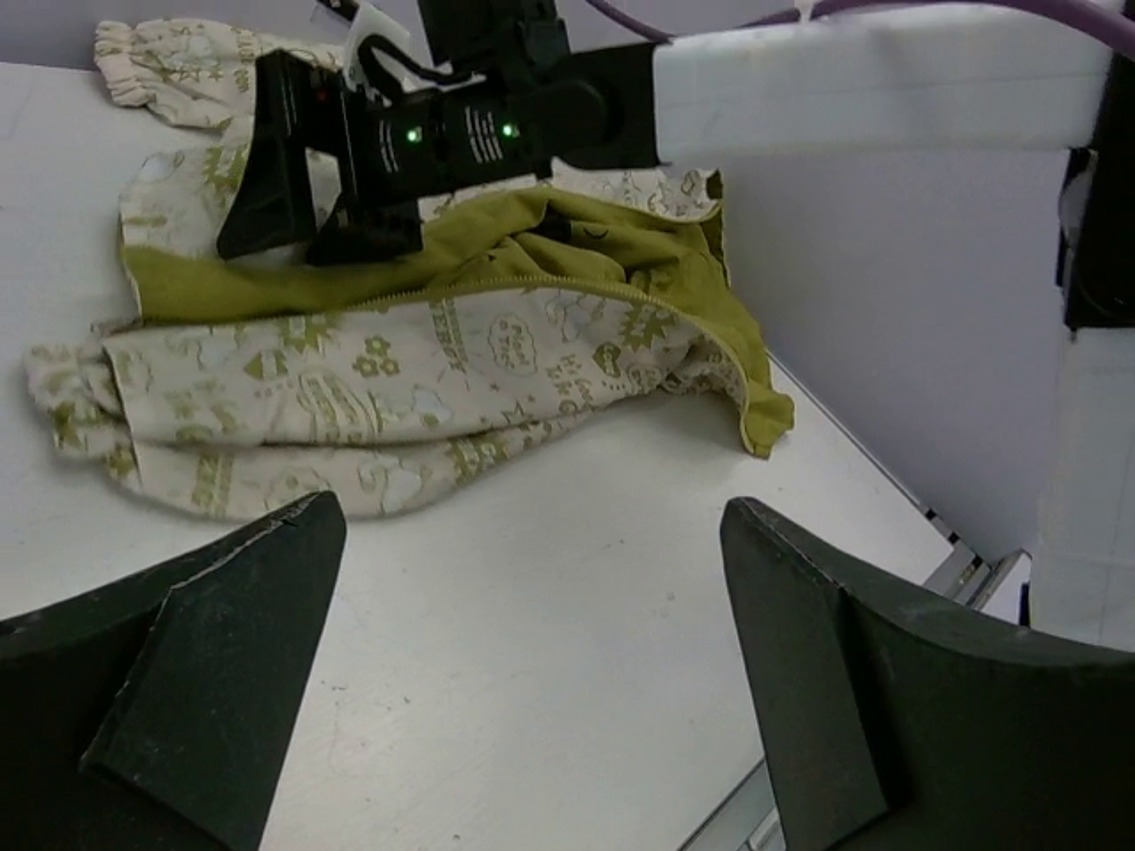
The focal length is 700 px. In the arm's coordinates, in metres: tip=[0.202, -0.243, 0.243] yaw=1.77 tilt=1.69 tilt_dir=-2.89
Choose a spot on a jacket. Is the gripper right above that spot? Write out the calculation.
Jacket: at (357, 399)
Spot straight below the gripper: (310, 828)
Offset right in the picture ≈ -0.036 m (measured in the arm's xy plane; from this camera angle, the point appears right of the landing spot)
Offset up in the picture ≈ 0.226 m
Picture right, in the arm's axes = (cos(yaw), sin(yaw)) = (cos(1.77), sin(1.77)) = (-0.198, 0.980)
Picture up, in the arm's axes = (-sin(yaw), cos(yaw)) = (-0.980, -0.198)
Move = offset right * picture right + offset up * picture up = -0.036 * (-0.198, 0.980) + 0.226 * (-0.980, -0.198) = (-0.214, -0.080) m
Goal = tip + move = (0.202, -0.243) + (-0.214, -0.080) = (-0.012, -0.323) m
Distance to move = sqrt((-0.214)^2 + (-0.080)^2) = 0.228 m
Lined up (within 0.02 m)? 0.228 >= 0.02, so no
